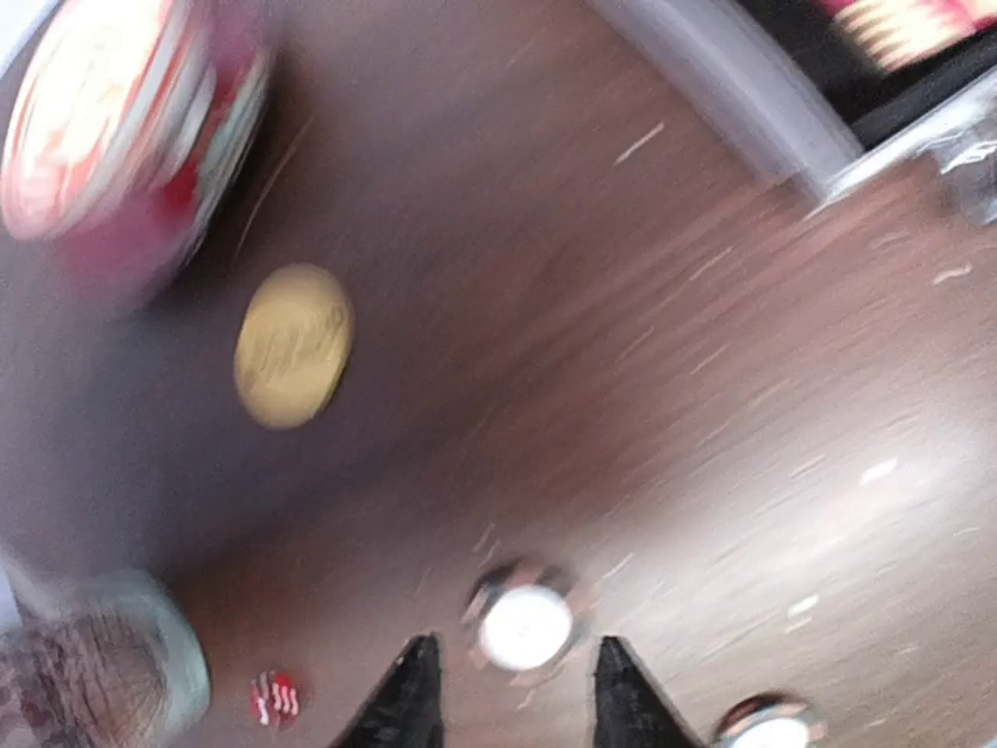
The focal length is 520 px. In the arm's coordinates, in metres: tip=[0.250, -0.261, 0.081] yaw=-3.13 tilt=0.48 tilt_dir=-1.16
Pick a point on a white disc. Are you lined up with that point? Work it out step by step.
White disc: at (527, 627)
Spot straight below the gripper: (562, 556)
Gap right in the image: about -0.010 m
Gap up in the image: about -0.024 m
Image right, in the arm's axes = (cos(yaw), sin(yaw)) = (cos(-3.13), sin(-3.13)) = (-1.000, -0.012)
Image up, in the arm's axes = (-sin(yaw), cos(yaw)) = (0.012, -1.000)
Move = gap right * image right + gap up * image up = -0.010 * (-1.000, -0.012) + (-0.024) * (0.012, -1.000) = (0.010, 0.024) m
New position = tip + move = (0.250, -0.261) + (0.010, 0.024) = (0.260, -0.237) m
Length of the move = sqrt(0.010^2 + 0.024^2) = 0.026 m
Lined up (within 0.02 m)? 0.026 >= 0.02, so no
